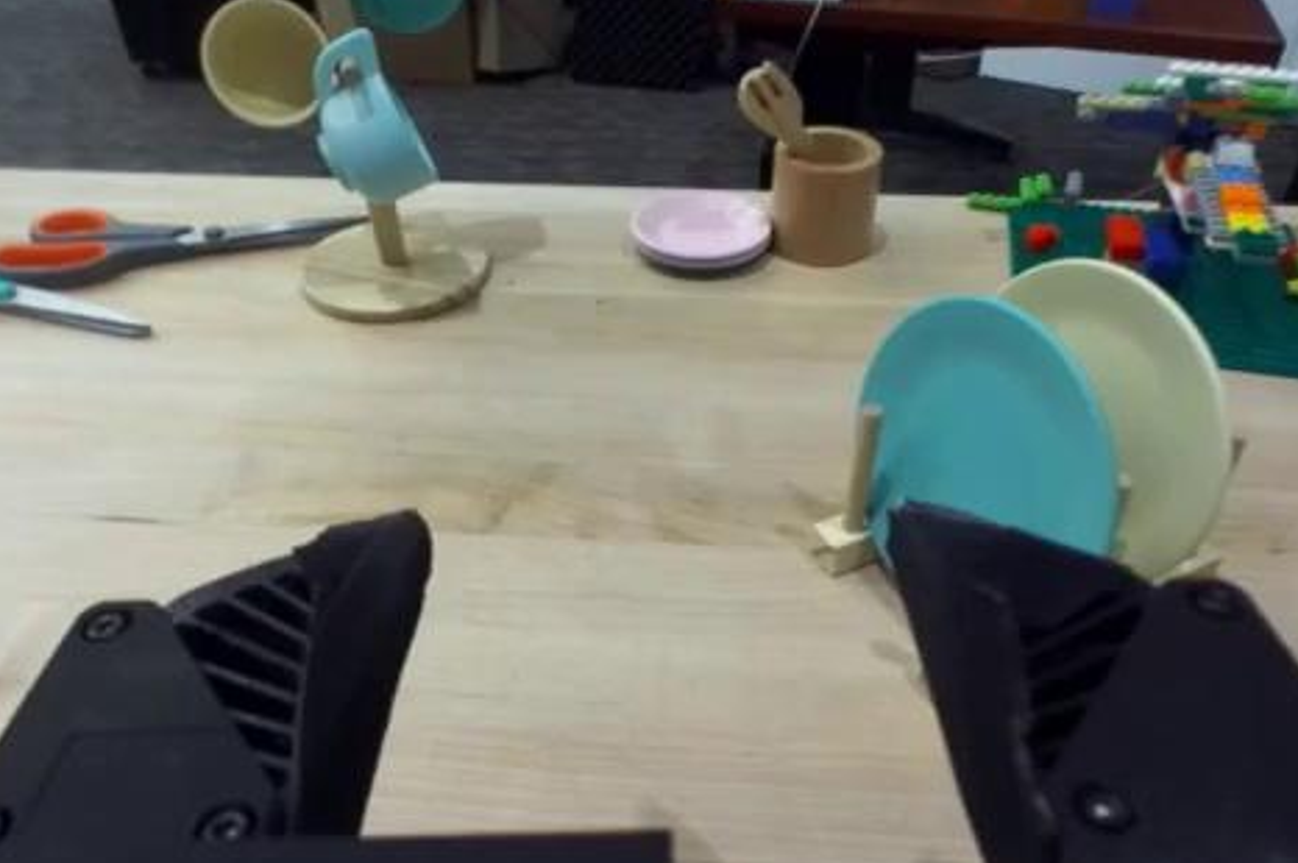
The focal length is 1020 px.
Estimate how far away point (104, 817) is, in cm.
10.7
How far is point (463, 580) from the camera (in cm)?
38.7
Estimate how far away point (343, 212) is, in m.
0.615
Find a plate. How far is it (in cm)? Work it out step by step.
Pixel: (1132, 341)
Edge pixels: (1078, 261), (1201, 541)
Apparent span = √((1201 - 1078)² + (541 - 261)²) = 306 px
Physical span ≈ 9.8 cm
Depth = focal length × physical span / apparent span = 1020 × 9.8 / 306 = 32.7 cm
